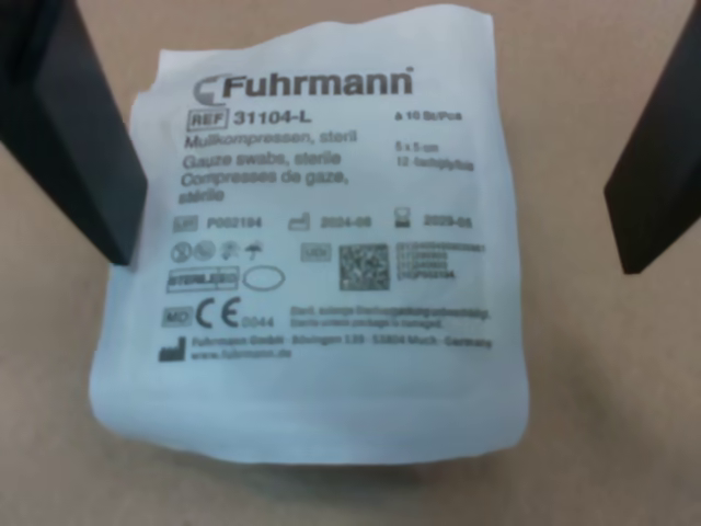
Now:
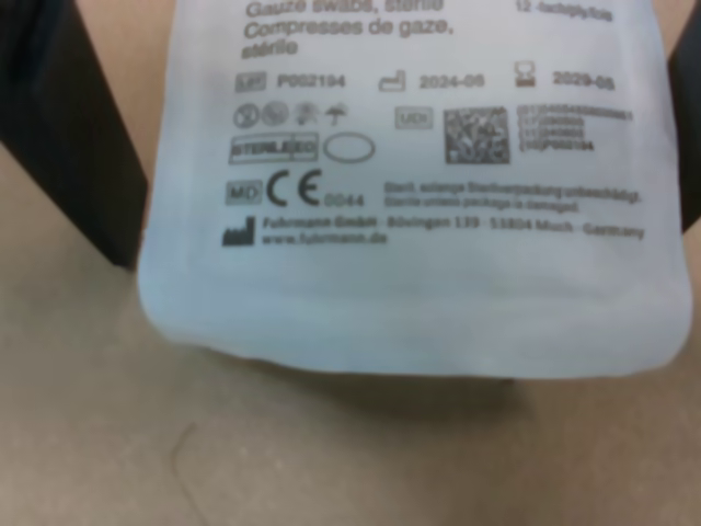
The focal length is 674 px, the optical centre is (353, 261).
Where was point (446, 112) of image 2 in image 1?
[341, 247]
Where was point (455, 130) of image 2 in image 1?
[347, 263]
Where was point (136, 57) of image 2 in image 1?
hidden
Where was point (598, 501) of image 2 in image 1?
out of view
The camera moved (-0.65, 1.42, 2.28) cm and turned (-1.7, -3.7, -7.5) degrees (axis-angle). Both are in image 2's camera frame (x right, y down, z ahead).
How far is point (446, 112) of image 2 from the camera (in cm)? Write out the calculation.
Same point in image 1: (341, 247)
Lens distortion: small
Without the rotation = (341, 247) rotated by (1.7, 3.7, 7.5) degrees = (388, 228)
Shift in y = 228 - 112 = 116 px
Pixels from centre = 228 - 261 = -33 px
Depth = (focal length * move down - pixels from centre * move ahead) / shift = (674 * 1.42 - (-33) * 2.28) / 116 = (957.08 - (-75.24)) / 116 = 1032.32 / 116 = 8.9 cm
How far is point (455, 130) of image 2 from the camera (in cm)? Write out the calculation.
Same point in image 1: (347, 263)
Lens distortion: small
Without the rotation = (347, 263) rotated by (1.7, 3.7, 7.5) degrees = (392, 245)
Shift in y = 245 - 130 = 115 px
Pixels from centre = 245 - 261 = -16 px
Depth = (focal length * move down - pixels from centre * move ahead) / shift = (674 * 1.42 - (-16) * 2.28) / 115 = (957.08 - (-36.48)) / 115 = 993.56 / 115 = 8.6 cm
